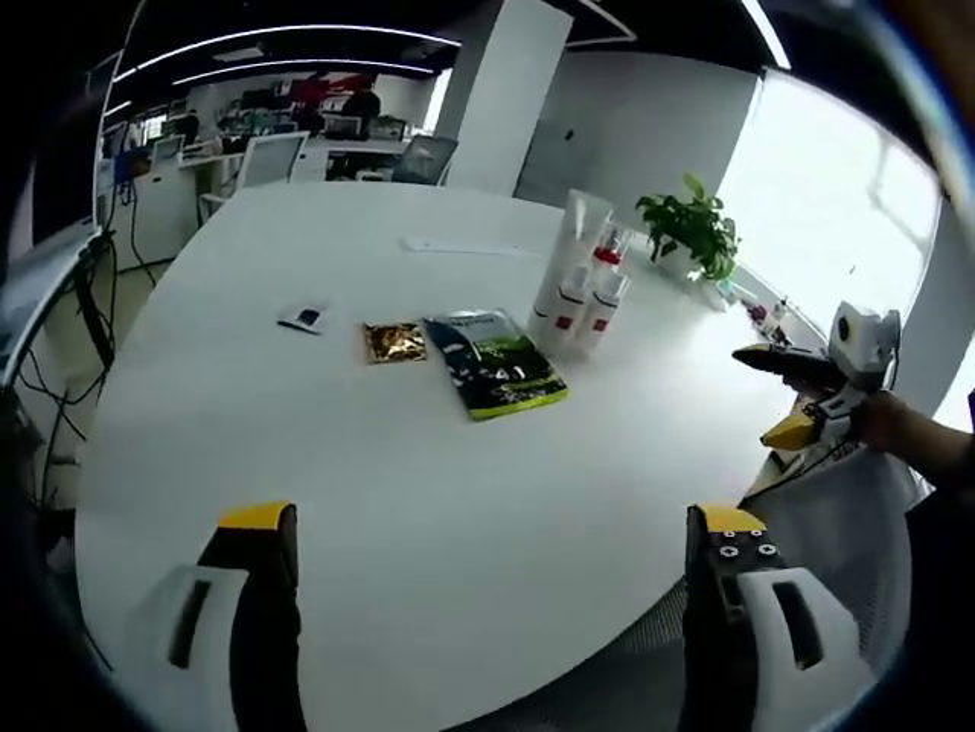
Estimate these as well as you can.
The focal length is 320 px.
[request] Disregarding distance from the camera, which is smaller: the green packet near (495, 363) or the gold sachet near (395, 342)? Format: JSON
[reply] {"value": "gold sachet"}
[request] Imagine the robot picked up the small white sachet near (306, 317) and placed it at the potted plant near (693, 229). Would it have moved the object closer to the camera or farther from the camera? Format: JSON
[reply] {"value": "farther"}
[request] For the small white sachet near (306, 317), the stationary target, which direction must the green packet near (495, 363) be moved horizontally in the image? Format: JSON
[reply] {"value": "left"}
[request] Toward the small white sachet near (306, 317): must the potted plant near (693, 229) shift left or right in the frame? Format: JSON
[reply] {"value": "left"}
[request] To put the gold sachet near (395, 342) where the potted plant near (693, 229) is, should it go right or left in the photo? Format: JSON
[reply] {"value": "right"}
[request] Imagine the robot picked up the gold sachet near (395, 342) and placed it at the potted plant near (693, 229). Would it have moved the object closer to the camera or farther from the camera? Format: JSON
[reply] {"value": "farther"}
